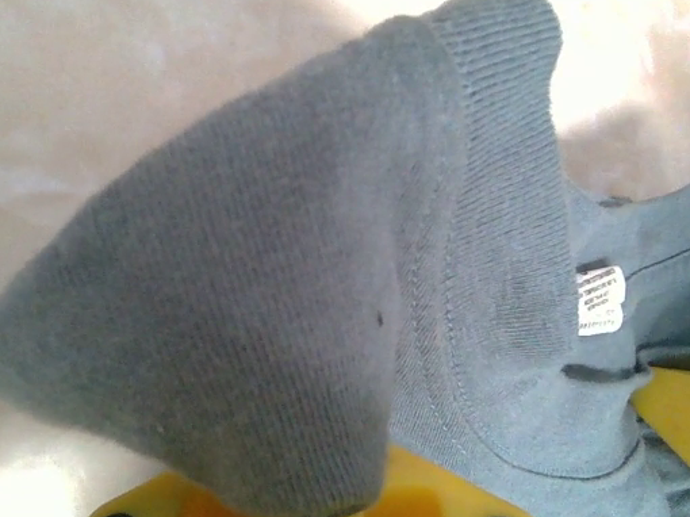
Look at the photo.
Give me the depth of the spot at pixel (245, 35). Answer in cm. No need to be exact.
The camera is 12 centimeters from the spot at pixel (245, 35).
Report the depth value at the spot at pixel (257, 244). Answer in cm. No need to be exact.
6 centimeters or so.
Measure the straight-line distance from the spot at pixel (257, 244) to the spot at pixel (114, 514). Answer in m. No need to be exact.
Around 0.04 meters.
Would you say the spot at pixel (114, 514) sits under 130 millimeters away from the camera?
Yep.
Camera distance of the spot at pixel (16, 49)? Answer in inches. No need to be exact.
Its depth is about 4 inches.
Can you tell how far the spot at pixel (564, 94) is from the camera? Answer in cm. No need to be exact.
That's 20 centimeters.
